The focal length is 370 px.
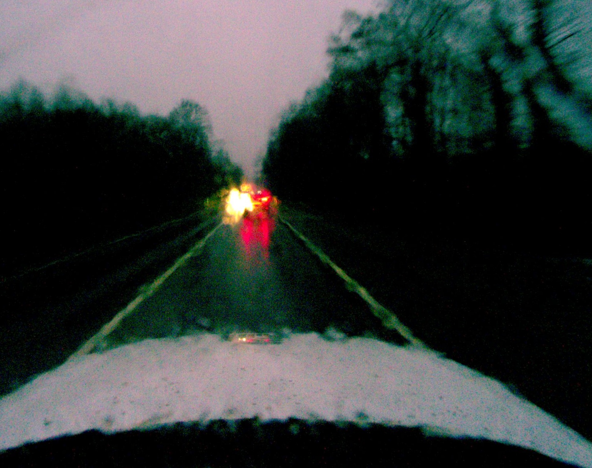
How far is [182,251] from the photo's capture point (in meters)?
8.65

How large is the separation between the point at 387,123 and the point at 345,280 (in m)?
24.4

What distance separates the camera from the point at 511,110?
623 inches

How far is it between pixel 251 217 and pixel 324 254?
49.5 ft

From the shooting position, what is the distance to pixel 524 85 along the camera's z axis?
47.1 feet

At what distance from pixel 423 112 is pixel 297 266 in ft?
64.7

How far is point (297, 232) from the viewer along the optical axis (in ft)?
48.2

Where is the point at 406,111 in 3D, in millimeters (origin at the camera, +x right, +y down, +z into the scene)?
(6861, -7697, 24181)

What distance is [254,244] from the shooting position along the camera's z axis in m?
23.9

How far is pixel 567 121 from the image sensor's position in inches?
531

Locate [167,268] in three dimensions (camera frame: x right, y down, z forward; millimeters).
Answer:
(-2630, 692, 7358)

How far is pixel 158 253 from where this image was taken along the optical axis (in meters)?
9.74

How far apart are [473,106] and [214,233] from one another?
11.8 metres

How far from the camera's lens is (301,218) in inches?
934

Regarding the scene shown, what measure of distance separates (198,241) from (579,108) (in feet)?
43.7

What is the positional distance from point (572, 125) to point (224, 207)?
56.6ft

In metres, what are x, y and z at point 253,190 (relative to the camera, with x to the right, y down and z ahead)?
(-2.86, -2.71, 23.66)

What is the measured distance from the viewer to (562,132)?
13674 mm
